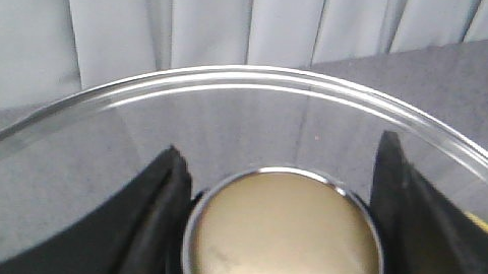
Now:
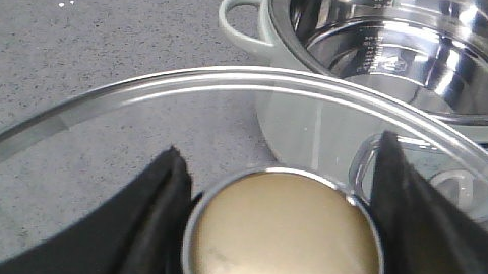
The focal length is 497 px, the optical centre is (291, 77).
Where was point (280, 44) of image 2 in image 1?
out of view
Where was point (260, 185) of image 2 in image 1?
moved
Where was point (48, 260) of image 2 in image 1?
on the gripper
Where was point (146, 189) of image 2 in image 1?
on the gripper
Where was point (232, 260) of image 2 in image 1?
moved
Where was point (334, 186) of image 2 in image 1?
moved
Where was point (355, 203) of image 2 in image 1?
moved
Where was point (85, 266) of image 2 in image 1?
on the gripper
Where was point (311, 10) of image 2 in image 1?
out of view
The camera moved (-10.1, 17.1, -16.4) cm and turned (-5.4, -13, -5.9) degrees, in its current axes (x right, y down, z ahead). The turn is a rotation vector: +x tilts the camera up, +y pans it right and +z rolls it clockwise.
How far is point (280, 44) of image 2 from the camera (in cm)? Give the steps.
In image 1: out of view, so can't triangulate
Estimated depth ≈ 33.6 cm
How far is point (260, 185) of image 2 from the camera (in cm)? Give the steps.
In image 1: it moved, so can't triangulate
Estimated depth ≈ 10.7 cm
